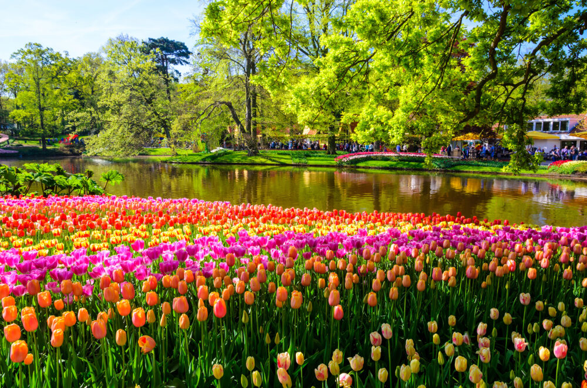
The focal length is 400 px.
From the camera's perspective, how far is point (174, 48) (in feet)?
218

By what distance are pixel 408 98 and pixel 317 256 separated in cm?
761

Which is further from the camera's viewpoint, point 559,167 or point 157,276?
point 559,167

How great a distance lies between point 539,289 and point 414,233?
1.17 metres

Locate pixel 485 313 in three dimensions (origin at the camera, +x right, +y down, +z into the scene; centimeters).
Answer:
(131, 82, 273)

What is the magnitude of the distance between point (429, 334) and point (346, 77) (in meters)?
7.00

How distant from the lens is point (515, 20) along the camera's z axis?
852 centimetres

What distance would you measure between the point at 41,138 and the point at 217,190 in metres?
40.9

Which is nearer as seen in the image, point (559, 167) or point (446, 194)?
point (446, 194)

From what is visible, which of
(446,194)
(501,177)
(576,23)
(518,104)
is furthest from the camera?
(501,177)

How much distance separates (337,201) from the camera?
15.0m

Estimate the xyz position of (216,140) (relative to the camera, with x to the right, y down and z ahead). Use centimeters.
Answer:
(-709, -488, 3656)

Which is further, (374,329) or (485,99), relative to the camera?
(485,99)

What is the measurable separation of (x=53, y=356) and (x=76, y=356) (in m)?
0.12

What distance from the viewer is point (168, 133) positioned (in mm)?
37438

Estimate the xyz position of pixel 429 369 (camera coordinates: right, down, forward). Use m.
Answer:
(0.71, 0.91, 2.07)

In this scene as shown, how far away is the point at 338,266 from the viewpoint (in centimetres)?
308

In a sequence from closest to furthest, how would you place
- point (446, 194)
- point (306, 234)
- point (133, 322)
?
1. point (133, 322)
2. point (306, 234)
3. point (446, 194)

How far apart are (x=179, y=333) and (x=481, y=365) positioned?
179cm

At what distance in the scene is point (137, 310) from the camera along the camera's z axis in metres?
1.95

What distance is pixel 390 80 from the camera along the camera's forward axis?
1007 cm

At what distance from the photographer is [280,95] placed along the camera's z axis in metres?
31.3

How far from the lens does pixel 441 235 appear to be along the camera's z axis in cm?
426
